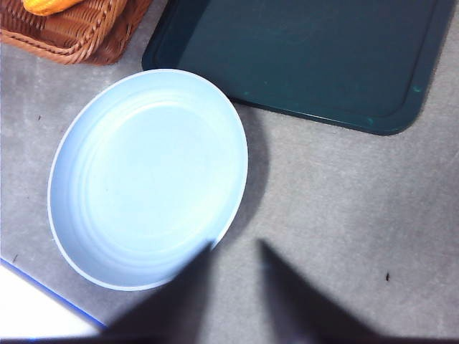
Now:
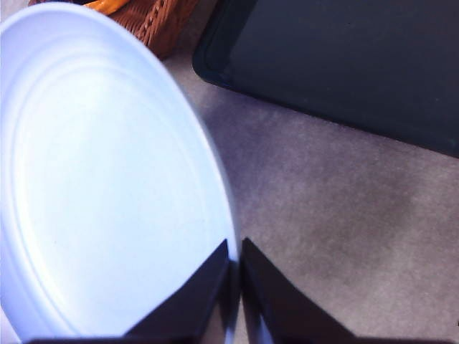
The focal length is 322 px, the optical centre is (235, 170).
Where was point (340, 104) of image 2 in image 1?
[276, 95]
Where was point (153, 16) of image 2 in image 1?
[101, 19]
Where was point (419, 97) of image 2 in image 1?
[342, 85]
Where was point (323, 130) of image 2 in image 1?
[263, 119]
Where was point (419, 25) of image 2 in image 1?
[339, 25]
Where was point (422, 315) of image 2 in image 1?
[356, 274]
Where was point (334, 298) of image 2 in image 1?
hidden
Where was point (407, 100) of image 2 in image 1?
[332, 89]
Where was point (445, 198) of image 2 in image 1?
[368, 169]
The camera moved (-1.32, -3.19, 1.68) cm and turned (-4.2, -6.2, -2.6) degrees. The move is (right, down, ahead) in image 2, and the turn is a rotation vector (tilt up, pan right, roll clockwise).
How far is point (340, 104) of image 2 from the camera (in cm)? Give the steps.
Same point in image 1: (276, 95)
Lens distortion: small
Corrected for the turn = (276, 95) rotated by (4.2, 6.2, 2.6) degrees = (317, 71)
Disparity in y = 71 - 104 = -33 px
Pixels from centre = 71 - 170 = -99 px
Depth = (focal length * move down - pixels from centre * move ahead) / disparity = (322 * (-3.19) - (-99) * 1.68) / (-33) = (-1027.18 - (-166.32)) / (-33) = -860.86 / (-33) = 26.1 cm
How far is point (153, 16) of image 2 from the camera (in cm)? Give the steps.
Same point in image 1: (101, 19)
Lens distortion: small
Corrected for the turn = (101, 19) rotated by (4.2, 6.2, 2.6) degrees = (143, -10)
Disparity in y = -10 - 16 = -26 px
Pixels from centre = -10 - 170 = -180 px
Depth = (focal length * move down - pixels from centre * move ahead) / disparity = (322 * (-3.19) - (-180) * 1.68) / (-26) = (-1027.18 - (-302.4)) / (-26) = -724.78 / (-26) = 27.9 cm
